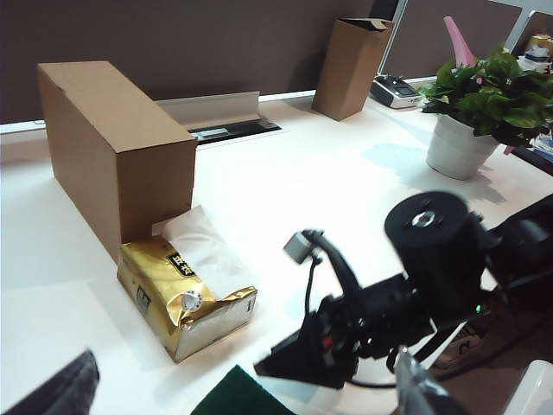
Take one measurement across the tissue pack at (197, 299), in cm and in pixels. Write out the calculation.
Real span ≈ 13.8 cm
Edge pixels: (155, 237), (222, 336)
Apparent span = √((222 - 155)² + (336 - 237)²) = 120 px
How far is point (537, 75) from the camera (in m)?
0.761
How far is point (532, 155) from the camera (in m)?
1.189
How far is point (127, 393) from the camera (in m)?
0.372
